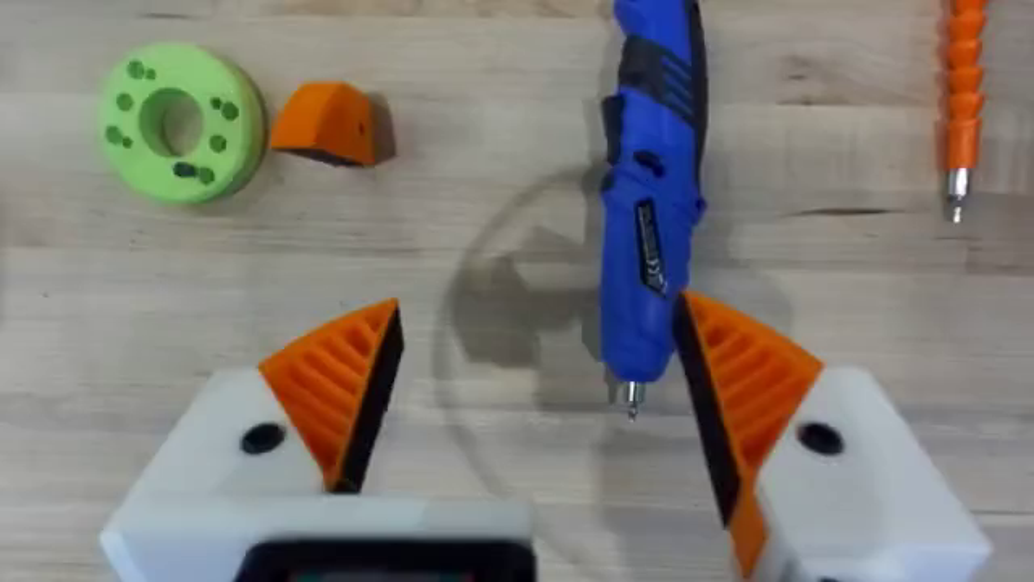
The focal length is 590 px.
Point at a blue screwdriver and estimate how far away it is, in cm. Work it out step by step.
Position in the image: (655, 112)
Endpoints: (605, 209), (704, 210)
Apparent span = √((704 - 605)² + (210 - 209)²) = 99 px
Physical span ≈ 5.3 cm
Depth = focal length · physical span / apparent span = 590 · 5.3 / 99 = 31.6 cm
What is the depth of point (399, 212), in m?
0.350
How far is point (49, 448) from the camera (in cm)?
37.8
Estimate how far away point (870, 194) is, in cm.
33.4
